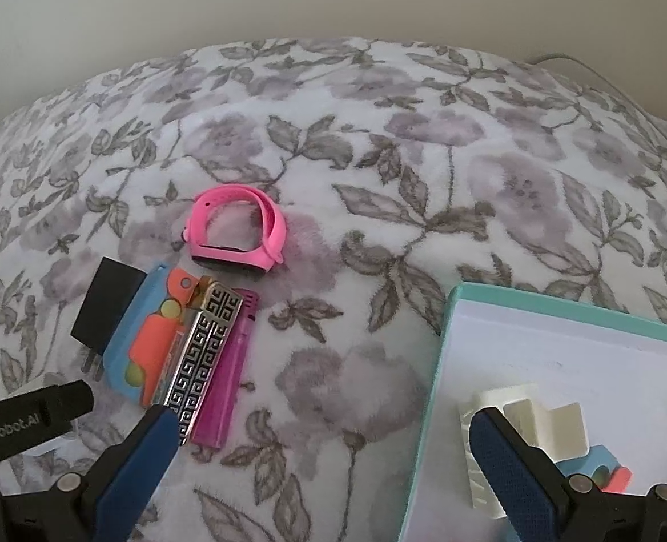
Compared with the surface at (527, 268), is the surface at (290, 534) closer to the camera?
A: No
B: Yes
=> B
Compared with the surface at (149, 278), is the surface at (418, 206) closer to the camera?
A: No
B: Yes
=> A
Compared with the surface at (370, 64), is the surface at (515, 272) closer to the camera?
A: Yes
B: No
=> A
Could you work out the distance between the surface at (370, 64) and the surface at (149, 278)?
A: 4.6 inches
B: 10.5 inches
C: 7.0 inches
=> B
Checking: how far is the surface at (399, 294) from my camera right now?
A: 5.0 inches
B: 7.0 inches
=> B
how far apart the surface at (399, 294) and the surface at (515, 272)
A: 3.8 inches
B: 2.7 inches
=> B
